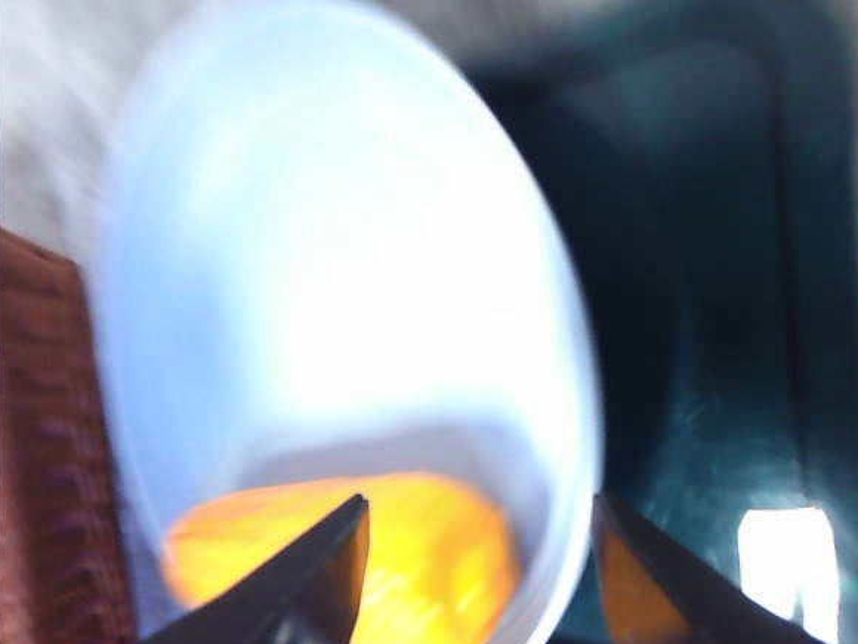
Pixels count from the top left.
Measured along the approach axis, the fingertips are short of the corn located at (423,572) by two centimetres.
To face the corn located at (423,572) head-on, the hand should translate one centimetre to the left and three centimetres down.
